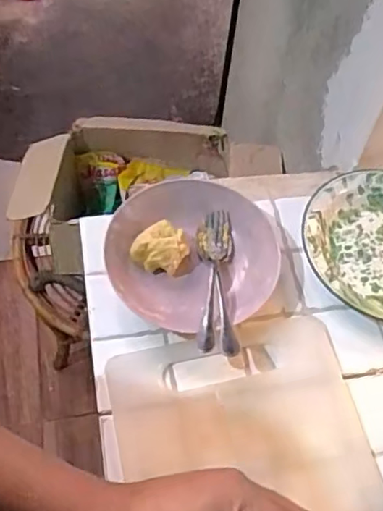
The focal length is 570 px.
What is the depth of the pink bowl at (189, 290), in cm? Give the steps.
Endpoints: (103, 256), (281, 256)
True size ≈ 20.6 cm
Size in pixels = 281 − 103 = 178 px
Depth = focal length × true size / size in pixels = 570 × 20.6 / 178 = 66.0 cm
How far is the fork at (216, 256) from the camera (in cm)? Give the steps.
Endpoints: (218, 210), (228, 357)
True size ≈ 16.5 cm
Size in pixels = √((228 − 218)² + (357 − 210)²) = 147 px
Depth = focal length × true size / size in pixels = 570 × 16.5 / 147 = 64.0 cm
